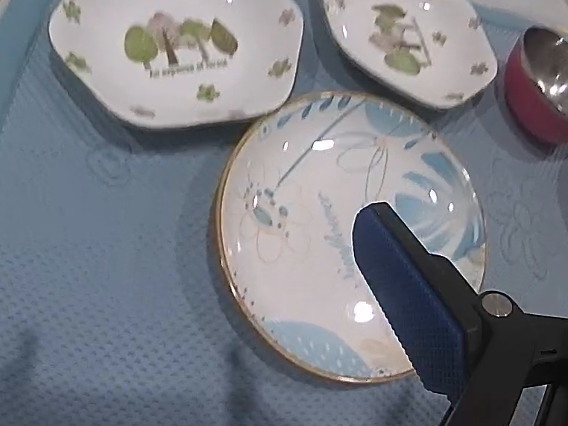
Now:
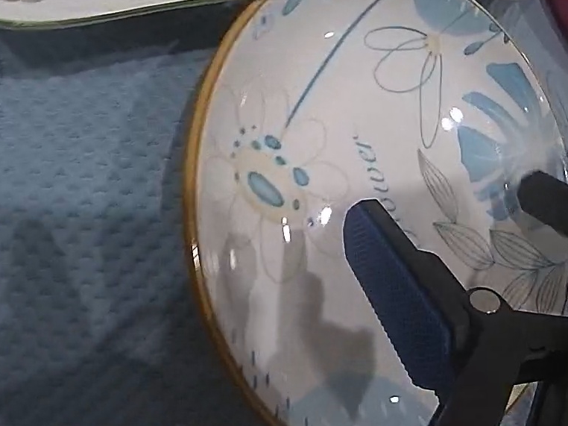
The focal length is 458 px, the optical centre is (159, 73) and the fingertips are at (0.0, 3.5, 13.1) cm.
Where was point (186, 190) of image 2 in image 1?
[216, 211]
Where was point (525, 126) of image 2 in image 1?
[450, 193]
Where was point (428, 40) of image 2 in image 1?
[378, 140]
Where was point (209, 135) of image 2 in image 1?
[230, 185]
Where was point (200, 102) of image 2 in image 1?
[226, 170]
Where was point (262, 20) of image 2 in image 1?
[264, 130]
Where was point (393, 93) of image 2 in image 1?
[348, 172]
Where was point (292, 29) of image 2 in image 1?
[283, 135]
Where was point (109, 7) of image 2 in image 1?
[188, 122]
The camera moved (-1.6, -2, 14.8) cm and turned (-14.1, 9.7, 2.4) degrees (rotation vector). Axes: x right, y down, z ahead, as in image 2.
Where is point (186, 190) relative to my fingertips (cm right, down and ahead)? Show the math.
In image 1: (216, 211)
Lens distortion: small
Corrected for the turn = (216, 211) rotated by (14.1, -9.7, -2.4) degrees = (140, 93)
Shift in y = 93 - 190 = -97 px
Pixels from centre = 93 - 73 = 20 px
Depth = (focal length * move down - pixels from centre * move ahead) / shift = (458 * (-2) - 20 * 14.8) / (-97) = (-916 - 296) / (-97) = -1212 / (-97) = 12.5 cm
Right of the camera = (x - centre x) * depth / focal length = (186 - 159) * 12.5 / 458 = 0.7 cm
Down from the camera = (y - centre y) * depth / focal length = (190 - 73) * 12.5 / 458 = 3.2 cm
Offset = (right, down, depth) - fingertips = (0.7, 3.2, 12.5) - (0.0, 3.5, 13.1) = (0.7, -0.3, -0.6) cm
Would the fingertips close on that exact spot? yes
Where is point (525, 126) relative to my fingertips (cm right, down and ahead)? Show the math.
In image 1: (450, 193)
Lens distortion: too large to triangulate
Depth ≈ 16.8 cm
Right of the camera ≈ 17.8 cm
Down from the camera ≈ 2.6 cm
Offset = (right, down, depth) - fingertips = (17.8, 2.6, 16.8) - (0.0, 3.5, 13.1) = (17.8, -0.9, 3.7) cm
Would the fingertips close on that exact spot? no
